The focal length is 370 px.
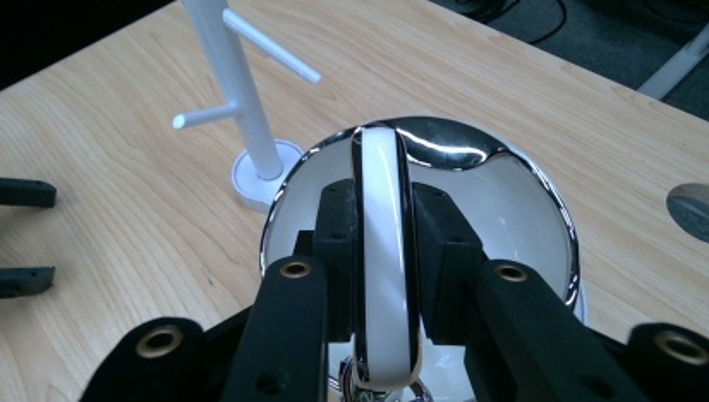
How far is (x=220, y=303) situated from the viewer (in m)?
0.24

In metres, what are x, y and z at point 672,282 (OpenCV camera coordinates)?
(0.195, 0.050, 0.229)

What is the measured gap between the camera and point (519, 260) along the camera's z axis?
0.545ft

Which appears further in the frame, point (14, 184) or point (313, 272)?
point (14, 184)

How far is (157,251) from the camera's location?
0.27 meters

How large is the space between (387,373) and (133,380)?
0.05 metres

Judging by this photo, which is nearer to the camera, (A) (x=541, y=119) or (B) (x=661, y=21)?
(A) (x=541, y=119)

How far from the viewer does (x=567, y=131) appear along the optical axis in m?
0.30

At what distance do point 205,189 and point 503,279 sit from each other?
0.27m

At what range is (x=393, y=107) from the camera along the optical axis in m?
0.33

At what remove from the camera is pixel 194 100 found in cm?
35.1

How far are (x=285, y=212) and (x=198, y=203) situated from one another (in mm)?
140

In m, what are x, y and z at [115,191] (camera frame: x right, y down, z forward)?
(-0.194, -0.008, 0.300)

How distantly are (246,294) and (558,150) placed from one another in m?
0.25

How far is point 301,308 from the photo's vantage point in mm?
62

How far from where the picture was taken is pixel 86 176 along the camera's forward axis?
311mm
